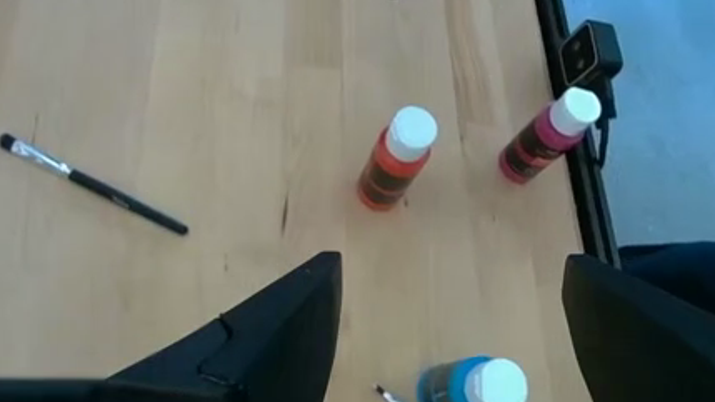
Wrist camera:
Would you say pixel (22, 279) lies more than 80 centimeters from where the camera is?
No.
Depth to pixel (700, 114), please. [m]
1.632 meters.
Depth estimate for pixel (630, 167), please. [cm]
150.0 centimeters.
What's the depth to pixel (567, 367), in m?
0.380 meters.
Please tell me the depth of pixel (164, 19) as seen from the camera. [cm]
41.8 centimeters.
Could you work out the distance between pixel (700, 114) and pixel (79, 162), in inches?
71.7 inches.
